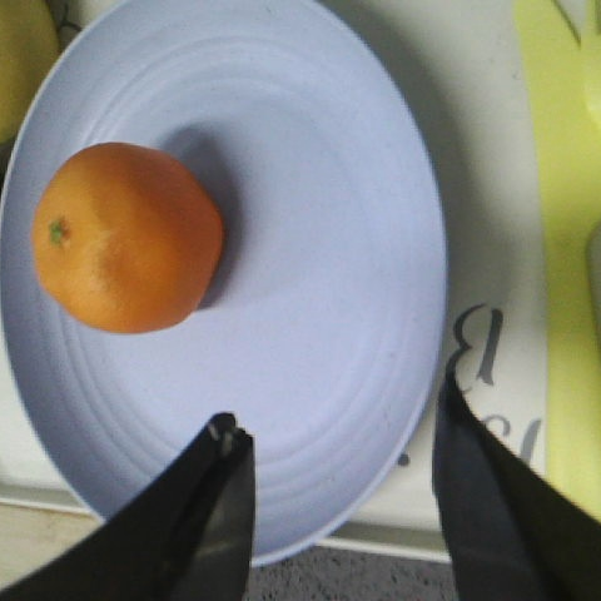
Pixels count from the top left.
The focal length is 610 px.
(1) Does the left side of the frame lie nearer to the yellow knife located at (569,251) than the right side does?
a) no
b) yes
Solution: a
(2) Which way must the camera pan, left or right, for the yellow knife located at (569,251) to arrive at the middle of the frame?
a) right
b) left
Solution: a
